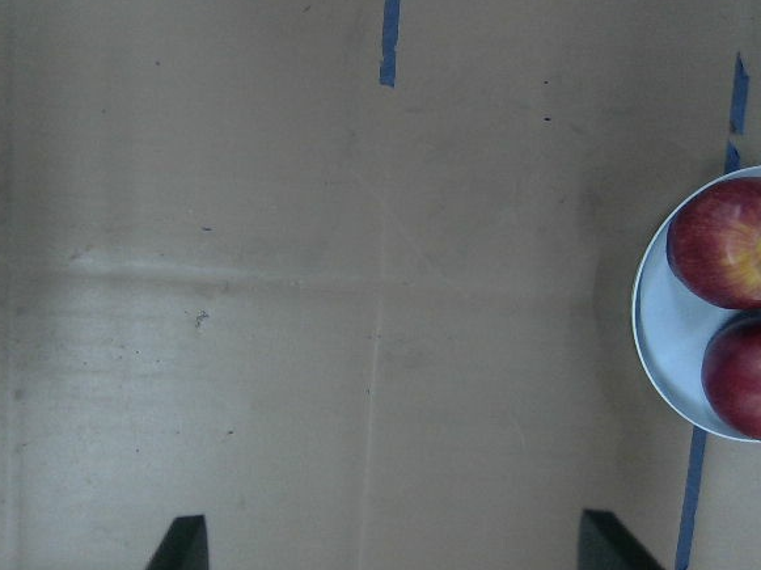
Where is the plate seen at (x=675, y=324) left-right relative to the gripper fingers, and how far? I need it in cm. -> Right by 20.5 cm
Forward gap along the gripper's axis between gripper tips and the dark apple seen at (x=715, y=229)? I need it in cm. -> 19.2 cm
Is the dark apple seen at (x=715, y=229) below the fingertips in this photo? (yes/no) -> No
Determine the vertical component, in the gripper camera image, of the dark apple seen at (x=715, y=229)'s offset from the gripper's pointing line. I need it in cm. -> Up by 8.4 cm
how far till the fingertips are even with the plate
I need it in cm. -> 24.7 cm
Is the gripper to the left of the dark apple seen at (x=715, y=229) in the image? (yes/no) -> Yes
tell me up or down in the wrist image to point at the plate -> Up
